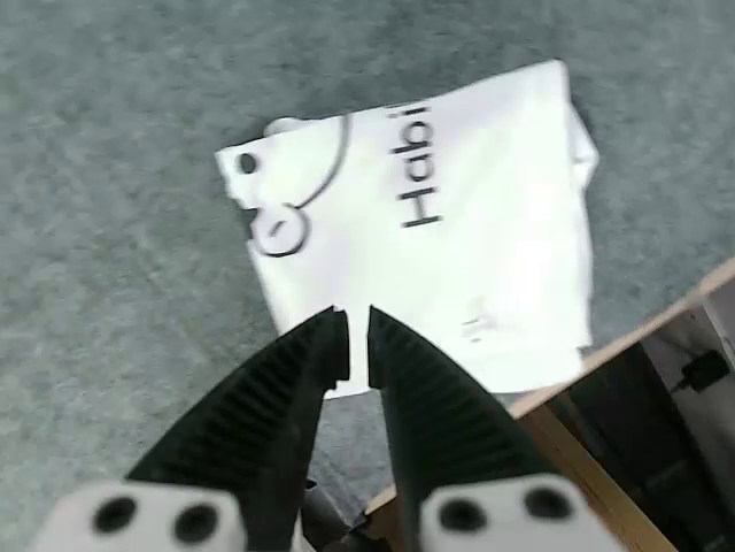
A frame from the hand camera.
Q1. Quick check: how far is the point at (x=54, y=227) from the point at (x=695, y=144)? In cm, please. Return JSON.
A1. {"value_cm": 32.6}

Q2. What is the depth value of the point at (x=695, y=144)? In cm, please. Return JSON.
A2. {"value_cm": 26.8}

Q3. Distance of the point at (x=262, y=91) from the lens? In cm, please. Return JSON.
A3. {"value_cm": 25.2}

